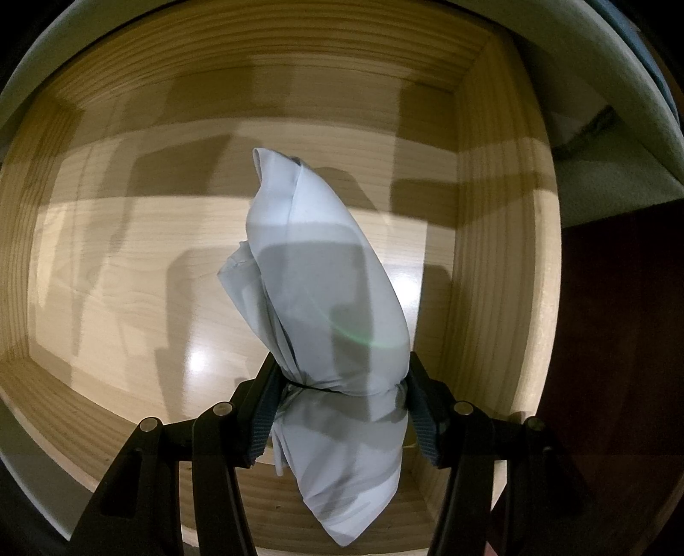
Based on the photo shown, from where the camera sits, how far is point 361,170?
135 mm

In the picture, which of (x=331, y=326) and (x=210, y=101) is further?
(x=210, y=101)

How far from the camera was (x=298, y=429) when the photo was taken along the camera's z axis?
0.09 metres

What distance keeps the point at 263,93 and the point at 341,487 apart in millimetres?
215

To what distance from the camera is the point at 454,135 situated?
139mm

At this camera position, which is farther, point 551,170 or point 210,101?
point 210,101

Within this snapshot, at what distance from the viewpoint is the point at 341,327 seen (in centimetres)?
8.3

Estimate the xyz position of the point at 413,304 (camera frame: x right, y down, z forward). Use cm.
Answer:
(3.8, 0.8, 13.6)

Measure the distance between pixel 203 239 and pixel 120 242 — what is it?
6.8 cm

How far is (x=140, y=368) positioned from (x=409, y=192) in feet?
0.64

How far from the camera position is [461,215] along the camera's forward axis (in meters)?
0.14

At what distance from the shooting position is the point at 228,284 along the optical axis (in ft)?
0.28

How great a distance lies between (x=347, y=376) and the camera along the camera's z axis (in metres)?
0.08

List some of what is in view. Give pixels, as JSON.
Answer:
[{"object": "emptied drawer", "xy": [505, 257]}]

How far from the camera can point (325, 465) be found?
0.08 m

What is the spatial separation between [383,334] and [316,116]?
0.13 meters

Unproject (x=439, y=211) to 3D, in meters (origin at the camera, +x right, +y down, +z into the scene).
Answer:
(0.055, -0.045, 0.138)
